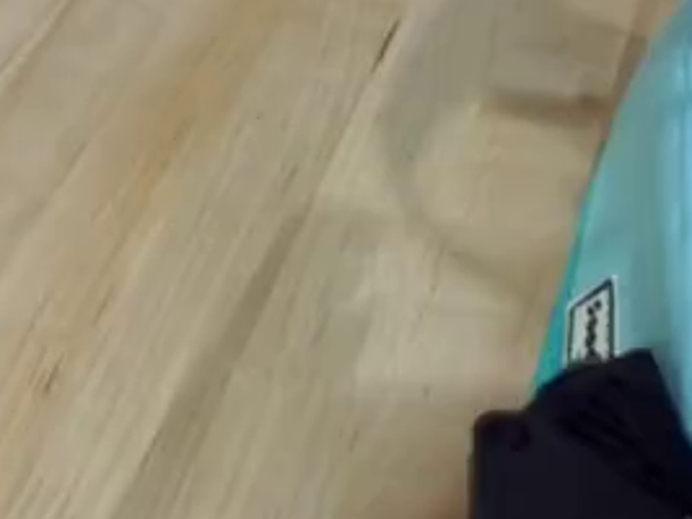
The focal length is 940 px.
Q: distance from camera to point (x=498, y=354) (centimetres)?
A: Around 28.6 centimetres.
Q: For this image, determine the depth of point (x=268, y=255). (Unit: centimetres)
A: 32.1 centimetres.
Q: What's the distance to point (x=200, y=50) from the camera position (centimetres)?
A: The camera is 38.7 centimetres from point (x=200, y=50).
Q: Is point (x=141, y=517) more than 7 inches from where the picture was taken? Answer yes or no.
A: yes
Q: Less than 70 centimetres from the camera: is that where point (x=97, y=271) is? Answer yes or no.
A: yes
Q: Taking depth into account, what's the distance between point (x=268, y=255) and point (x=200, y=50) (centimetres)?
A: About 10.8 centimetres apart.
